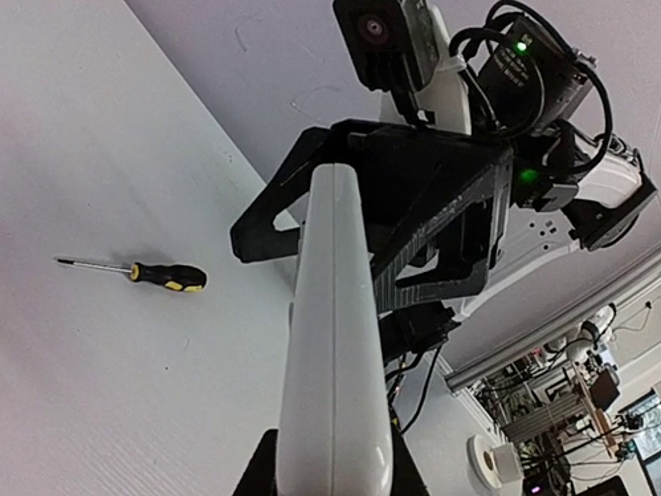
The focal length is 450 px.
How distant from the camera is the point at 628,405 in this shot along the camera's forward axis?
4.574 meters

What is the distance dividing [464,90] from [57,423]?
33.4cm

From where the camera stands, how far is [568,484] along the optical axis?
2.759m

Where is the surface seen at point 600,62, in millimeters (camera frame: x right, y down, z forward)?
(438, -289, 595)

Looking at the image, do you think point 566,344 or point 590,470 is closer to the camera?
point 566,344

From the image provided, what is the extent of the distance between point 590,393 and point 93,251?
3.166m

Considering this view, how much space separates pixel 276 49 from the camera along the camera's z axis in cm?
68.7

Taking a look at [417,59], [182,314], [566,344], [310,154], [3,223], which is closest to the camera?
[417,59]

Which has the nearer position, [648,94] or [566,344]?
[648,94]

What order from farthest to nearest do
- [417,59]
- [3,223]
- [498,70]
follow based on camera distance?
[3,223] > [498,70] > [417,59]

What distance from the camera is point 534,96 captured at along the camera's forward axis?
231 millimetres

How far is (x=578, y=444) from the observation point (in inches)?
109.04

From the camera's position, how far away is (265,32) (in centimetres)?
67.8

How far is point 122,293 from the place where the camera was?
372 mm

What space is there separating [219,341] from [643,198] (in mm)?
488

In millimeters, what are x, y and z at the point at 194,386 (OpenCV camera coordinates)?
(-122, 126, 383)

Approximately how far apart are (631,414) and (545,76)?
2873 mm

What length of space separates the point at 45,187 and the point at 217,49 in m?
0.457

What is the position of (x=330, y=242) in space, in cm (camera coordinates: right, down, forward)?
(0.0, -0.1, 10.7)

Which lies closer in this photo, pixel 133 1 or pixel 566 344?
pixel 133 1

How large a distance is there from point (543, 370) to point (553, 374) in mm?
139

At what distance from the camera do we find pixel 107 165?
440 millimetres

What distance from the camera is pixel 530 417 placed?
287.5 cm
